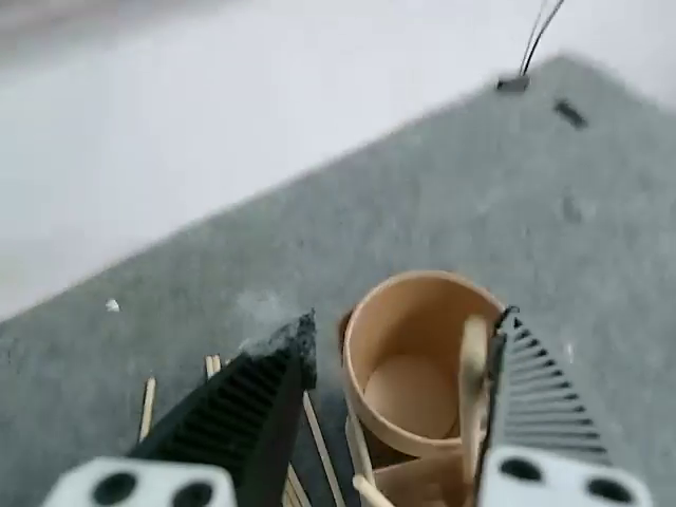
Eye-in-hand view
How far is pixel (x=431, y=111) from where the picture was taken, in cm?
It's roughly 57.7cm from the lens.
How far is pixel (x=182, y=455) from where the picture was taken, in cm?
It's roughly 8.3cm from the lens.
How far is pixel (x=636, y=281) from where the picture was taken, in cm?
It's roughly 42.3cm from the lens.
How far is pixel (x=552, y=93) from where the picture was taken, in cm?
It's roughly 59.1cm from the lens.
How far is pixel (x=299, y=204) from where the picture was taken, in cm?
It's roughly 49.9cm from the lens.
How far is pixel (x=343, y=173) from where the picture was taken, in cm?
It's roughly 52.4cm from the lens.
